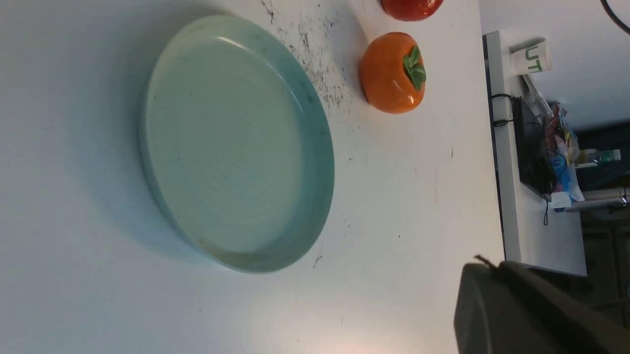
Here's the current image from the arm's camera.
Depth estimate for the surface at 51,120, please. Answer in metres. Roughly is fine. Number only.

0.23

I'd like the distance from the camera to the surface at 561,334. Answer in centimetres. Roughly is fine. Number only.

9

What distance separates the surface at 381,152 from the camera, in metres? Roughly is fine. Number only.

0.52

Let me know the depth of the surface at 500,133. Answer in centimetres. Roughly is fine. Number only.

110

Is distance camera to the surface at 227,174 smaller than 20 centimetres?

No

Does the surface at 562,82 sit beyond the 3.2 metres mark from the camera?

No

